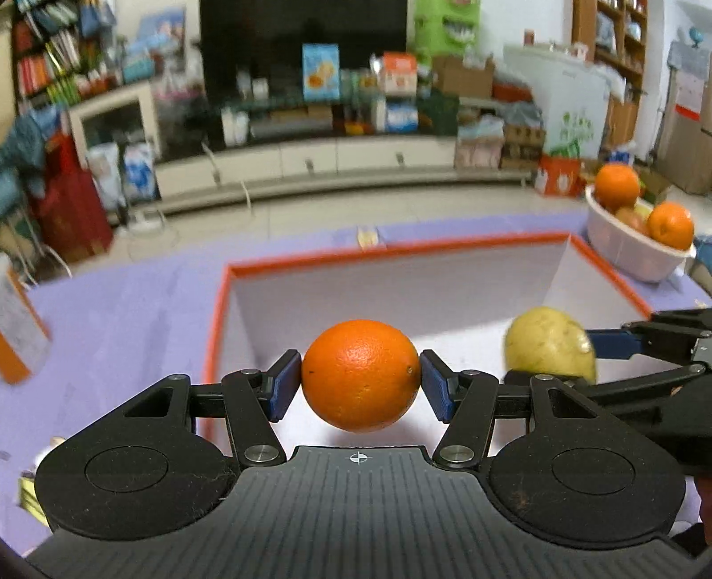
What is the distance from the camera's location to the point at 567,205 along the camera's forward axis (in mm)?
1572

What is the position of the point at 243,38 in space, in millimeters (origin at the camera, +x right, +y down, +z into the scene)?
(-575, -1147, 1206)

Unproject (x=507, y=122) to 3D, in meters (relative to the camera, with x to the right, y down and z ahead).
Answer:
(0.717, -0.783, 1.420)

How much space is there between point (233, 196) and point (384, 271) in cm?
128.1

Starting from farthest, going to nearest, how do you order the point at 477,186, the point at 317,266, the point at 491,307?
the point at 477,186, the point at 491,307, the point at 317,266

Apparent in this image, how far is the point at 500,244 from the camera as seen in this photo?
24.5 centimetres

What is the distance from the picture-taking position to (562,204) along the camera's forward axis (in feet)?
5.151

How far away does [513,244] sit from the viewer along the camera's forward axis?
24.7 cm

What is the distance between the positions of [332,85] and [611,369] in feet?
4.738

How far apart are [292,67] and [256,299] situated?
5.115 ft

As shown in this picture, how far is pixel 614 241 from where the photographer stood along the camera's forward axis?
1.204ft

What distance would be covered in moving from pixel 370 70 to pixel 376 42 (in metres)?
0.157

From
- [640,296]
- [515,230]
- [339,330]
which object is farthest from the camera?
[515,230]

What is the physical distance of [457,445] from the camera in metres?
0.065

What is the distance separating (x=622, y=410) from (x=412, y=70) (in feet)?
5.137

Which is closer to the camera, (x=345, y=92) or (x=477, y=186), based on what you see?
(x=345, y=92)

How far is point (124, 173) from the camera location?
3.861ft

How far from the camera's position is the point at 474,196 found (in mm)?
1537

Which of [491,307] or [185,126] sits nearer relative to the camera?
[491,307]

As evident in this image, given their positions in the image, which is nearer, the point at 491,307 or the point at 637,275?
the point at 491,307

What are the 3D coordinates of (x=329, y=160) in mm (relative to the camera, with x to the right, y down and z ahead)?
(-148, -512, 1366)

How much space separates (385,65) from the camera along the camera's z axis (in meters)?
1.259

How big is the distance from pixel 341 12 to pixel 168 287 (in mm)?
1555
